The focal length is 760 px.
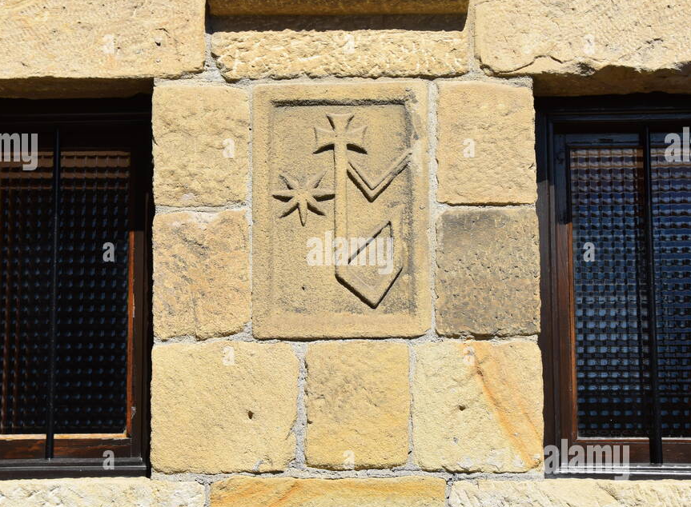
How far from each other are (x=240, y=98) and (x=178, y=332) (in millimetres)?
751

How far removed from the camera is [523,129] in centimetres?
239

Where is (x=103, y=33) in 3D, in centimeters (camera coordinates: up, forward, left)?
(69, 244, 76)

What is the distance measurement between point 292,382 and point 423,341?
16.4 inches

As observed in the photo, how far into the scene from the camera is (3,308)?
8.32 feet

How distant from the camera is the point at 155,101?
2408mm

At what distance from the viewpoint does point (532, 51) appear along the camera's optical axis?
94.9 inches

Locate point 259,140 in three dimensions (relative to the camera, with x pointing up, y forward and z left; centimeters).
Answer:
(35, 240, 27)

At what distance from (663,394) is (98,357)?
1863mm

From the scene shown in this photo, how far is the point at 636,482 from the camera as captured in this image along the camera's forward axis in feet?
7.36

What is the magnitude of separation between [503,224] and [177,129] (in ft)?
3.45

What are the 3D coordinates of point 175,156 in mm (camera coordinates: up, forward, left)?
(300, 2382, 525)

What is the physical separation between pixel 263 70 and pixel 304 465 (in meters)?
1.23

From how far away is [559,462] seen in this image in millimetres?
2408

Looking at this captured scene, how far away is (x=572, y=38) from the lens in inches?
94.7

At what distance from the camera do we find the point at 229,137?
2.39m

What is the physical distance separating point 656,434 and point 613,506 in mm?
332

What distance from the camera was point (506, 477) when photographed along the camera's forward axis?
88.7 inches
